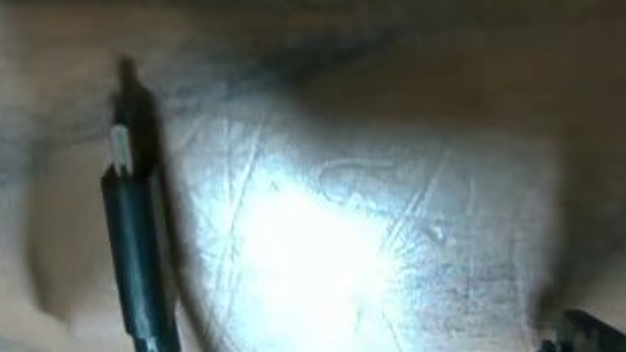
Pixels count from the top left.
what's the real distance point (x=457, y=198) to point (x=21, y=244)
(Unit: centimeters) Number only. 6.5
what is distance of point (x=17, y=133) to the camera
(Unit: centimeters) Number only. 8.7
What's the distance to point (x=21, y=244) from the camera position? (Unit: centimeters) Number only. 9.7
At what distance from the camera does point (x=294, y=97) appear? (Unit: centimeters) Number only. 8.4
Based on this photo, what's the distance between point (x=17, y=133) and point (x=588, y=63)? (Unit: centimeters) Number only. 7.5
